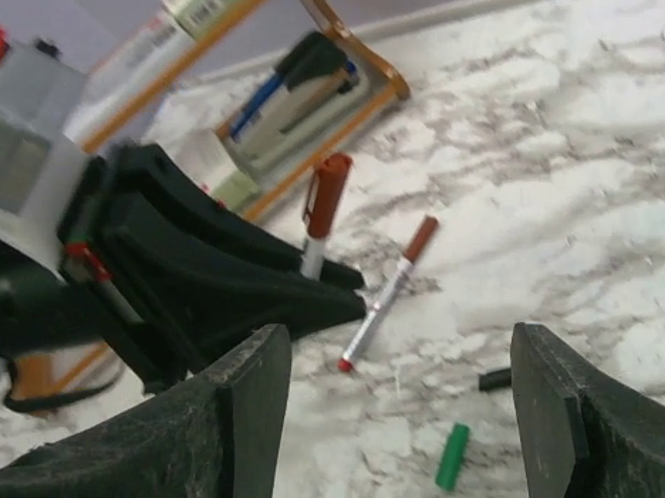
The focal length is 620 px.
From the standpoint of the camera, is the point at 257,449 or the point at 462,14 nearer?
the point at 257,449

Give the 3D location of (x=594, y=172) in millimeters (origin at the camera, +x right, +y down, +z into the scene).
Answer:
(197, -58, 440)

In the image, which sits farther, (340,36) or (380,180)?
(340,36)

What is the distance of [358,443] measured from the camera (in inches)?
17.06

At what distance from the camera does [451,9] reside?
0.663m

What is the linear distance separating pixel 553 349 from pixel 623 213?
1.101ft

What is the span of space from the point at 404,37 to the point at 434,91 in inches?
4.73

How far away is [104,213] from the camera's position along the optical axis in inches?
9.88

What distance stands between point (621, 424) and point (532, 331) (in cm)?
5.4

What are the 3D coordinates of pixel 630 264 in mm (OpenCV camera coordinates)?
(197, 10, 384)

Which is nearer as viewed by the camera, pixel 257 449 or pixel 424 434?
pixel 257 449

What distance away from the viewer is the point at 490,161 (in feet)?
1.666

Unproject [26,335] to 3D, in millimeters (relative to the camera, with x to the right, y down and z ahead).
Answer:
(-123, 36, 272)

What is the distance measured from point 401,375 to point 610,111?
10.41 inches

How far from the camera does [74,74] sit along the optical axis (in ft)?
0.746

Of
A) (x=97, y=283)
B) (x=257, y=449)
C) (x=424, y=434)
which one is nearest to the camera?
(x=257, y=449)

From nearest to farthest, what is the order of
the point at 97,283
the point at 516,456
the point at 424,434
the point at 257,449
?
the point at 257,449
the point at 97,283
the point at 516,456
the point at 424,434

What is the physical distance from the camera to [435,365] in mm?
431

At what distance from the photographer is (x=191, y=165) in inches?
26.95

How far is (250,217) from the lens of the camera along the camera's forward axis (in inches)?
24.42

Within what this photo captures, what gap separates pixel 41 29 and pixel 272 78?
39.1cm

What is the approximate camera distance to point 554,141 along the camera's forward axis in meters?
0.479
